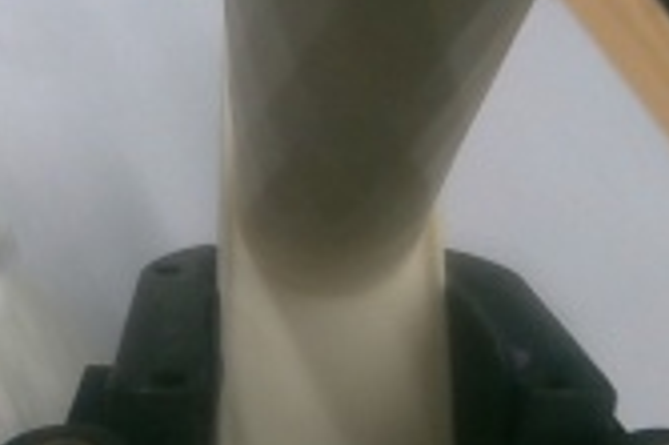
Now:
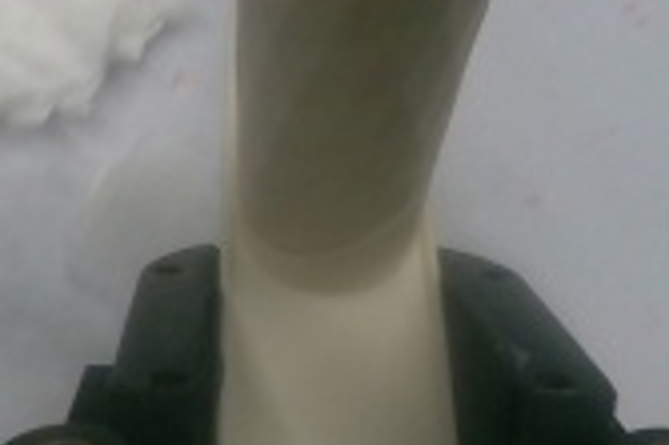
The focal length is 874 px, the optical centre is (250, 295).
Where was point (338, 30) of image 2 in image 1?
moved
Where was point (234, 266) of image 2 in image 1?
moved
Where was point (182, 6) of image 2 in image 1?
out of view
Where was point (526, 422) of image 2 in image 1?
on the gripper
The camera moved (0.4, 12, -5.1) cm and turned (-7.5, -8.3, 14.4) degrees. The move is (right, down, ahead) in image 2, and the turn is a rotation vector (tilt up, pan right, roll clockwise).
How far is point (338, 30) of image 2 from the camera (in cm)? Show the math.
In image 1: it moved, so can't triangulate
Estimated depth ≈ 7.8 cm
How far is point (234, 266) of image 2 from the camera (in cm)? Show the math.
In image 1: it moved, so can't triangulate
Estimated depth ≈ 10.2 cm
